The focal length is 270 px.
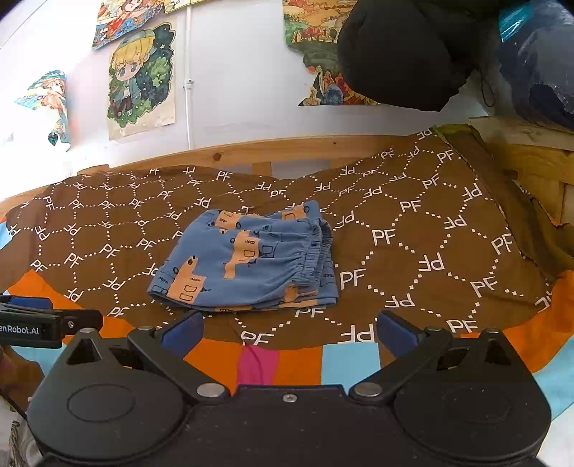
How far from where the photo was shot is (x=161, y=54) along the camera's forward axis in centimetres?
57.1

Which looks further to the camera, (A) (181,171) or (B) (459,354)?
(A) (181,171)

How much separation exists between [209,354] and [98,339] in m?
0.181

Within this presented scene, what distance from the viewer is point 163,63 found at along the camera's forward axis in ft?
1.909

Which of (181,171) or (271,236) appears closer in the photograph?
(271,236)

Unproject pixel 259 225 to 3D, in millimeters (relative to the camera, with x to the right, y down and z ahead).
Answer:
(-46, -33, 388)

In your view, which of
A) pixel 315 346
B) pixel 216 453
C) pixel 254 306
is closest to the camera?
pixel 216 453

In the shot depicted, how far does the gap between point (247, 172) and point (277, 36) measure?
0.398 m

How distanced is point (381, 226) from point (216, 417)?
338mm

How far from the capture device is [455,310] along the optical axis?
0.733 feet

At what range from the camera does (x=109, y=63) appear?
570 mm

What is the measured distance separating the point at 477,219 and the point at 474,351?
30.1 cm

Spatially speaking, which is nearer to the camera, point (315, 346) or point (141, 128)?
point (315, 346)

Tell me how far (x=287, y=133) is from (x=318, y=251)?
0.446 metres

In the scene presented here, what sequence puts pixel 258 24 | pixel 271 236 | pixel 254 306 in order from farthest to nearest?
pixel 258 24, pixel 271 236, pixel 254 306

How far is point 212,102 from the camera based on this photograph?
627 millimetres

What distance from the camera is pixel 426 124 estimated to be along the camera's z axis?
0.603m

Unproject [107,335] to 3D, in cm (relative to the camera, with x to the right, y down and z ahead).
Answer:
(-21.6, 10.2, 24.8)

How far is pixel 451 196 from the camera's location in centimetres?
33.7

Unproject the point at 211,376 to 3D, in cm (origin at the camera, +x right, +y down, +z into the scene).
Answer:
(-6.9, 11.0, 20.5)

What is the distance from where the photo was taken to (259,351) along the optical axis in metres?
0.233

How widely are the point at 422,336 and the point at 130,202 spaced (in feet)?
1.973

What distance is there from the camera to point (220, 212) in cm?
42.1
